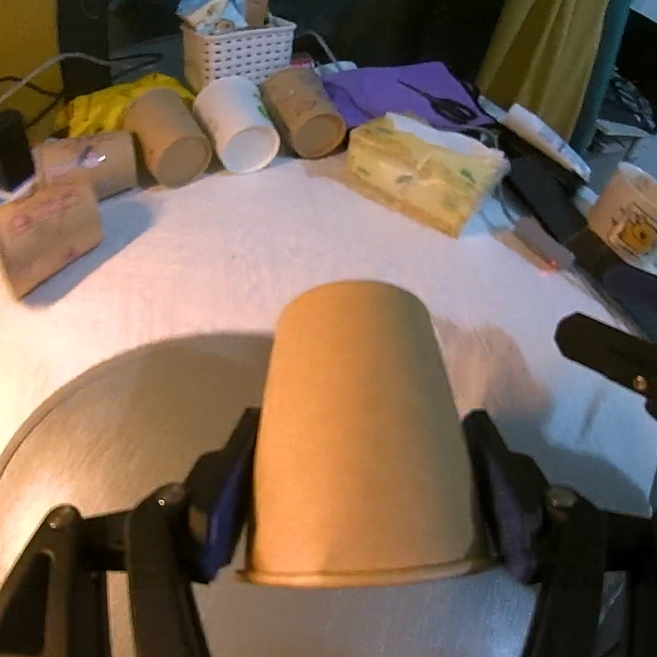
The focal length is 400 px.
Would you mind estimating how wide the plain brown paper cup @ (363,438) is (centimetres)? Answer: roughly 5.2 cm
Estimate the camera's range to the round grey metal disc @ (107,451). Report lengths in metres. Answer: roughly 0.167 m
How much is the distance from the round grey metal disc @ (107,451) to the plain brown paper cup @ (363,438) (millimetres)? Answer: roughly 163 mm
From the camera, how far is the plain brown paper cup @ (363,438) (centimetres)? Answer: roughly 8.4 cm
